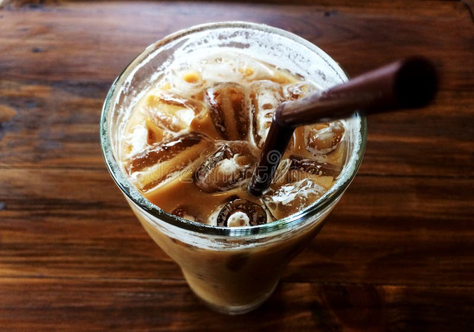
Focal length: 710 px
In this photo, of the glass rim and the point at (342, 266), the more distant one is the point at (342, 266).
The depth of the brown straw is nineteen centimetres.
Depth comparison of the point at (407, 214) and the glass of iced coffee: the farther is the point at (407, 214).
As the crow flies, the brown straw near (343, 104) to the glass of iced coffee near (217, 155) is eight centimetres.
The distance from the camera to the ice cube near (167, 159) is twenty-six centimetres.
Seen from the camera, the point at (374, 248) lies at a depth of thirty-two centimetres.
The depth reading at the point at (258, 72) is thirty centimetres.
